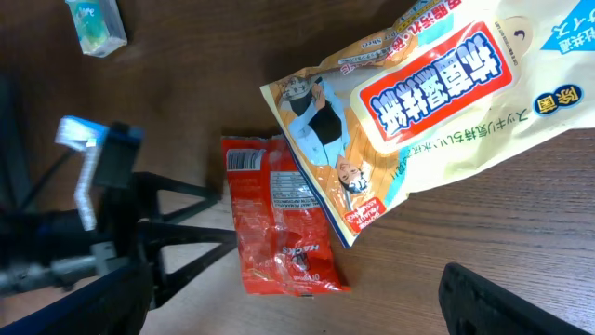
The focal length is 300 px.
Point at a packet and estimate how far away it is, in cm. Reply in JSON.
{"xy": [280, 221], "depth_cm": 25.9}
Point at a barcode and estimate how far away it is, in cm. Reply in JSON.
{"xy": [244, 158], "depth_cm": 26.7}
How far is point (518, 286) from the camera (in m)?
0.211
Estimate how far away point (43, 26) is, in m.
0.444
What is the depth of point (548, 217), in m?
0.195
